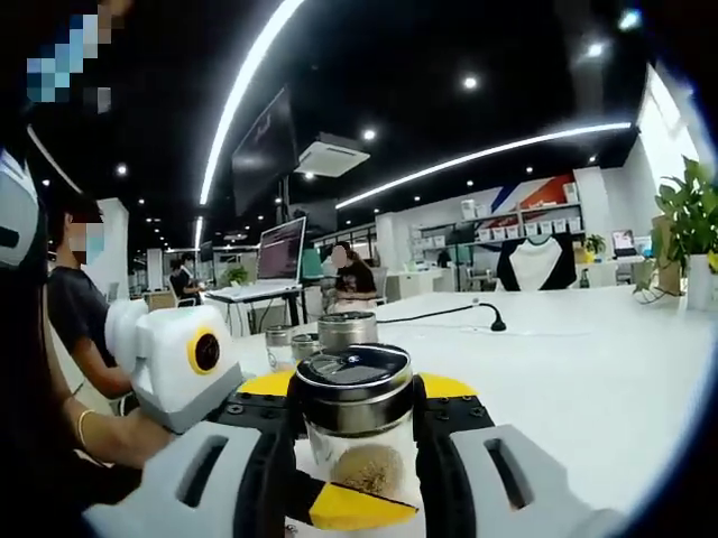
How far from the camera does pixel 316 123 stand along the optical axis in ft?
9.14

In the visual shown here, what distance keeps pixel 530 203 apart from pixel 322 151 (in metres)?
4.32

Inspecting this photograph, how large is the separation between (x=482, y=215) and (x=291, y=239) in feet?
16.93

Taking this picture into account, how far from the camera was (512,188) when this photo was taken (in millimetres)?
4309

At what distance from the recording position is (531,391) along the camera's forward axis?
0.20 metres

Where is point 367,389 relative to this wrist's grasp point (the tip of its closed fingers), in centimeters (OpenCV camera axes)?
(-0.7, -0.5, -3.9)

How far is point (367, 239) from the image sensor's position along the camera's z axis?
5.87m

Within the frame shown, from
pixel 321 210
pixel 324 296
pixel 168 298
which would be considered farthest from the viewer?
pixel 168 298

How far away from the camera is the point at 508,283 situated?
102.7 centimetres

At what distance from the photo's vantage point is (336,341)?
189 millimetres

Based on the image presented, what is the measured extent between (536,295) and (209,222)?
6.60 m

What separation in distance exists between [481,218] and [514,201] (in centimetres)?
91.0

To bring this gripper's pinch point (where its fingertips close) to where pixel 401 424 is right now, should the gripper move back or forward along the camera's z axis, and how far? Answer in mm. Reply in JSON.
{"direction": "back", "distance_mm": 35}

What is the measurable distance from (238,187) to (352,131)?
268.3cm

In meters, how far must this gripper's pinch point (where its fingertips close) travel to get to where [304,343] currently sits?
0.14

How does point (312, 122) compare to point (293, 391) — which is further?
point (312, 122)

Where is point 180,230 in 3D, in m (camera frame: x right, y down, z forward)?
(-4.987, -1.095, 5.283)

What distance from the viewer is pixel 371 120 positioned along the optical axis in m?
2.82

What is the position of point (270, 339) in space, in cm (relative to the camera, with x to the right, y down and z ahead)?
(-12.0, 9.9, 30.7)

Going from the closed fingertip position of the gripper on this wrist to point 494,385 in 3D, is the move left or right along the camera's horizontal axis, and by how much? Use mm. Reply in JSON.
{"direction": "right", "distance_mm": 167}

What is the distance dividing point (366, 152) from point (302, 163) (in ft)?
3.14

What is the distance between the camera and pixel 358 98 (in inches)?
92.02

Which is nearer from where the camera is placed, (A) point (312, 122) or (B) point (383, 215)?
(A) point (312, 122)

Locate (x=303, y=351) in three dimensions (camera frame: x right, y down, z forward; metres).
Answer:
(-0.059, 0.092, 0.248)

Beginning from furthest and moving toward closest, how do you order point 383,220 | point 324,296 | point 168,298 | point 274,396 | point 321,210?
point 383,220, point 168,298, point 324,296, point 321,210, point 274,396

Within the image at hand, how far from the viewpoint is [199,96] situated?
1.65 meters

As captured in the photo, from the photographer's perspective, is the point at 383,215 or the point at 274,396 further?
the point at 383,215
